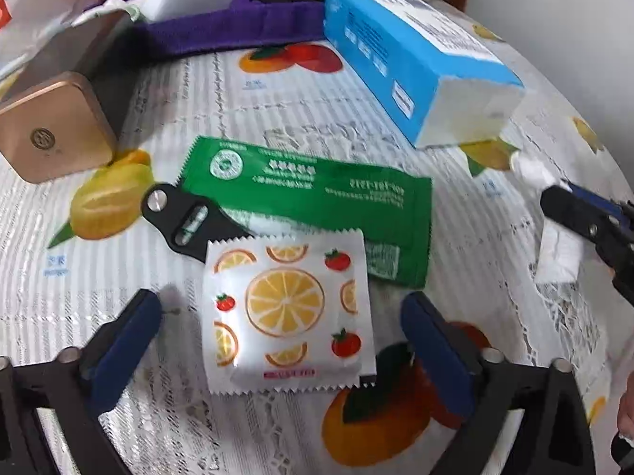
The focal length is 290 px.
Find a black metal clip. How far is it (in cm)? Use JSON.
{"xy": [183, 218], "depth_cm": 12.4}
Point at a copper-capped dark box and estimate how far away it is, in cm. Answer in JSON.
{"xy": [62, 104], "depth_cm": 11.2}
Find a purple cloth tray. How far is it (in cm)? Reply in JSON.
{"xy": [228, 23], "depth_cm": 20.0}
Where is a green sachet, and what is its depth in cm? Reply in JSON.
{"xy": [314, 194], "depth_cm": 13.1}
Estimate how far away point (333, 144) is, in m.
0.16
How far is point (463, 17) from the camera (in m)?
0.36
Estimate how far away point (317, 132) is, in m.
0.16
